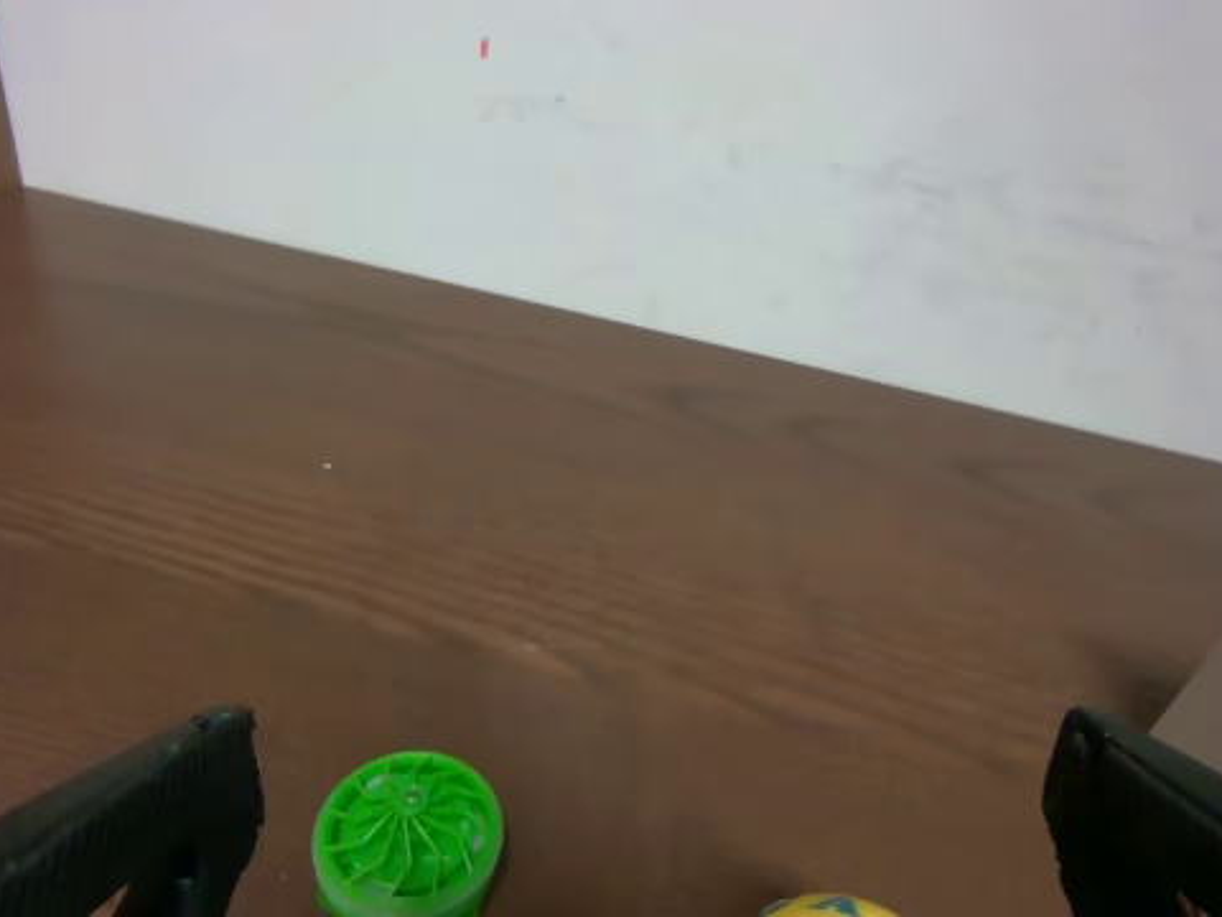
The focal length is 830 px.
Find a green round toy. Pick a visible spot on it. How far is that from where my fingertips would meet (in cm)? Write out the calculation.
Where the fingertips would meet: pixel (634, 753), depth ≈ 9.5 cm
Green round toy: pixel (408, 826), depth ≈ 23.0 cm
Ahead = object depth - fingertip depth = 23.0 - 9.5 = 13.5 cm
Right of the fingertips ≈ -6.5 cm
Down from the fingertips ≈ 6.9 cm
Total distance = sqrt(ahead^2 + right^2 + down^2) = sqrt(13.5^2 + (-6.5)^2 + 6.9^2) = 16.5 cm
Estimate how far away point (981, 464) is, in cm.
53.8
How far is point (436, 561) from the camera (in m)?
0.36
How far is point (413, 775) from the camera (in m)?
0.24
